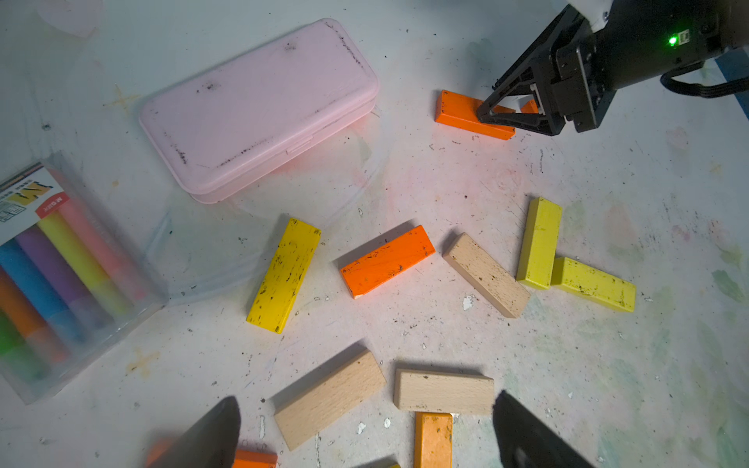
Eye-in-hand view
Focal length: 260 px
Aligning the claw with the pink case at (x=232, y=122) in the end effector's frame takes 11 cm to the left and 8 cm up.
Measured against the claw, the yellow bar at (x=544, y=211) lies right.
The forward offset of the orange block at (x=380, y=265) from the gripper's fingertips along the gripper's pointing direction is 14 cm.
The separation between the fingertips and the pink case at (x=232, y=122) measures 22 cm.
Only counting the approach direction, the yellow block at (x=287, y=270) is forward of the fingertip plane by 13 cm.
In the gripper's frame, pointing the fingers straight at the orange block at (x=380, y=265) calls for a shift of 1 cm to the right and 3 cm down.
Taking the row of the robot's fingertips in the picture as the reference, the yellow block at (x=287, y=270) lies above it.
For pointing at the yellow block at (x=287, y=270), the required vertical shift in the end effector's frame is down.
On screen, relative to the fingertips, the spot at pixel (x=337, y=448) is lower.
